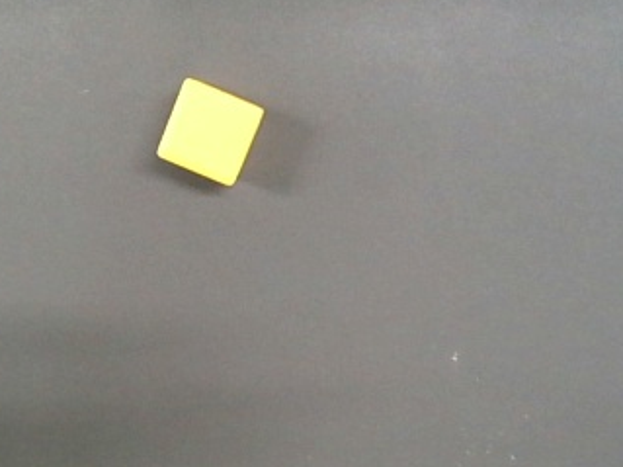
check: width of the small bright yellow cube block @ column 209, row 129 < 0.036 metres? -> Nope.
